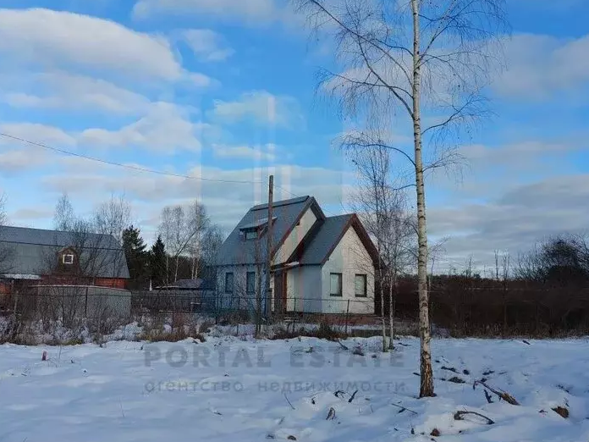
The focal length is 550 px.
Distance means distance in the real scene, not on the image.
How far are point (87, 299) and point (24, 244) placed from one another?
27.5 metres

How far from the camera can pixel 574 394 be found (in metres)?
7.62

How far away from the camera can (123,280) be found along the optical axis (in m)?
43.3

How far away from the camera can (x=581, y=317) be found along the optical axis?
70.6 feet

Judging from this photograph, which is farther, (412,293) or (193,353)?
(412,293)

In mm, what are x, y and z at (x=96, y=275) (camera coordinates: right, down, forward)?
(-14506, 4026, 39877)

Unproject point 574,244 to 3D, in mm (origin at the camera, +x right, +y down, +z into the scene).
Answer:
(16532, 1413, 33760)

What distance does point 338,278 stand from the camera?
28240mm

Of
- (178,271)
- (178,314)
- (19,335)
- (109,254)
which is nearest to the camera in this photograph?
(19,335)

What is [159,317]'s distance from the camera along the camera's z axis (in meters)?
18.5

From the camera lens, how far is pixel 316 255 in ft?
90.8

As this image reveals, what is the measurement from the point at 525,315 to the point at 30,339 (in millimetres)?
17003

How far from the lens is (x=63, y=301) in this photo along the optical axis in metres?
16.4

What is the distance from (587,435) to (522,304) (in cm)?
1677

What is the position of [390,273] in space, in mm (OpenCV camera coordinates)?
(2603, 1429, 15218)

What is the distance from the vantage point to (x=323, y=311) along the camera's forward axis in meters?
26.9

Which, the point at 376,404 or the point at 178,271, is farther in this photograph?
the point at 178,271

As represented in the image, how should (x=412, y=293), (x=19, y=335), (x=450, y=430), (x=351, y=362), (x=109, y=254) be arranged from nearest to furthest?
(x=450, y=430) → (x=351, y=362) → (x=19, y=335) → (x=412, y=293) → (x=109, y=254)

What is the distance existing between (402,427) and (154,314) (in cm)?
1553

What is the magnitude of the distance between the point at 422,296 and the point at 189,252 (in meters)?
55.8

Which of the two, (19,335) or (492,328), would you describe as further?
(492,328)

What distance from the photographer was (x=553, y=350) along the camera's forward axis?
1310cm

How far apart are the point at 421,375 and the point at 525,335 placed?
45.3ft
